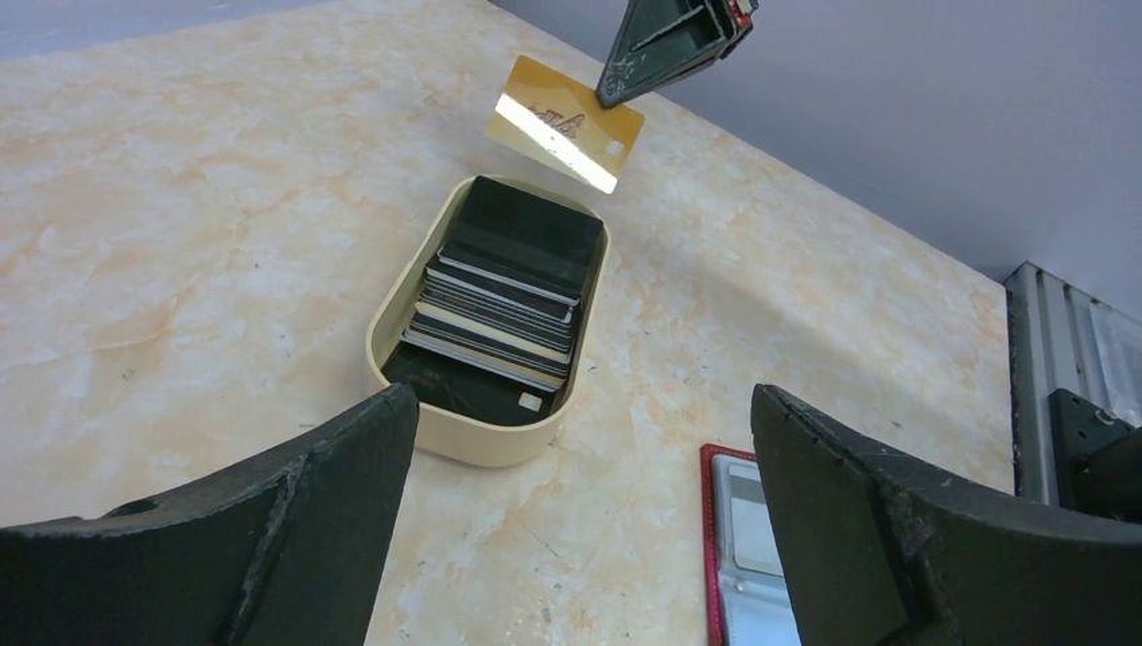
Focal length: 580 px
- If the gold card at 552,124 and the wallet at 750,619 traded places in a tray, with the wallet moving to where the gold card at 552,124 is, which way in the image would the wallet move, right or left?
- left
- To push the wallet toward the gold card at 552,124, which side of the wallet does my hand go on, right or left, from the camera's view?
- right
